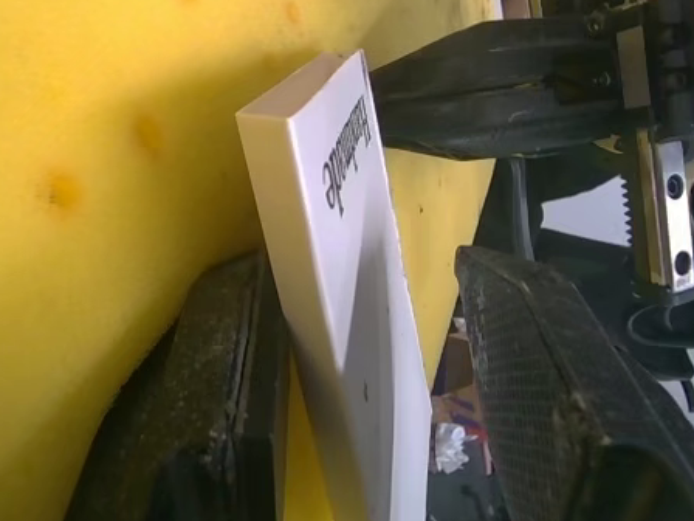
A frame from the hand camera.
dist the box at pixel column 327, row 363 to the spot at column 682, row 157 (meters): 0.12
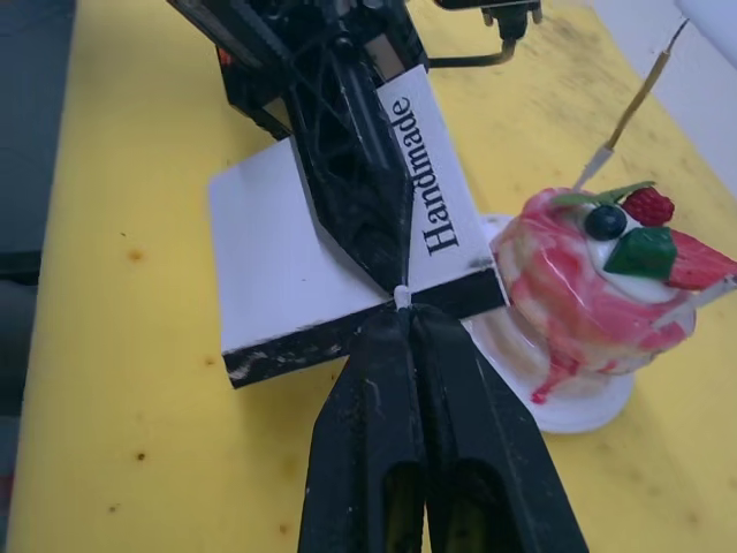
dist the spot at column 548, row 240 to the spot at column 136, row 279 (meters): 0.17
